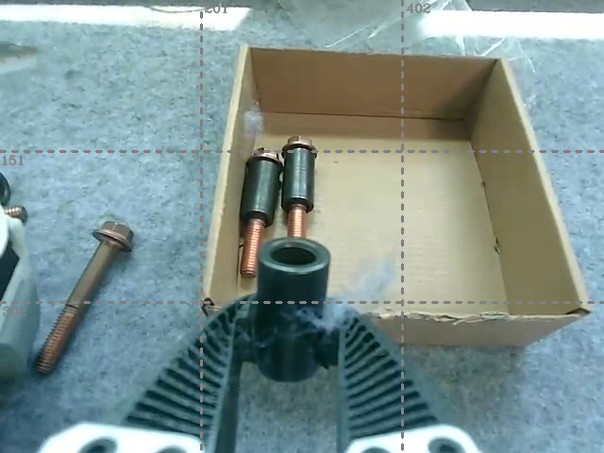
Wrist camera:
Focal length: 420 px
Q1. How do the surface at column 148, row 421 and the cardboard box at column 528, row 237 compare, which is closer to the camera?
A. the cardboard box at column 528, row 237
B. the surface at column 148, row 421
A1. B. the surface at column 148, row 421

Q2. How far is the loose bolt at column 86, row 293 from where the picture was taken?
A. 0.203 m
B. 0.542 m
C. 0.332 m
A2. A. 0.203 m

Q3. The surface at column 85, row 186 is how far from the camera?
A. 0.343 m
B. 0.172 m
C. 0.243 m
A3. C. 0.243 m

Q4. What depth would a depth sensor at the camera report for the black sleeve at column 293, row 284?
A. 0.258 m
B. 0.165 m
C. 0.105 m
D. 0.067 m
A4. C. 0.105 m

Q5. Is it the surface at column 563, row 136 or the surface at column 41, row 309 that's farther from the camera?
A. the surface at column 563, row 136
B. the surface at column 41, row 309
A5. A. the surface at column 563, row 136

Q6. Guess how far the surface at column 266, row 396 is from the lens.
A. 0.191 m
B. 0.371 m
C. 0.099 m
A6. A. 0.191 m

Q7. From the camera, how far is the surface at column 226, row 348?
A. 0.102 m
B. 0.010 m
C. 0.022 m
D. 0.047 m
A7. A. 0.102 m

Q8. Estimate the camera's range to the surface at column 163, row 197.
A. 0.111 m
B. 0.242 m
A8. B. 0.242 m

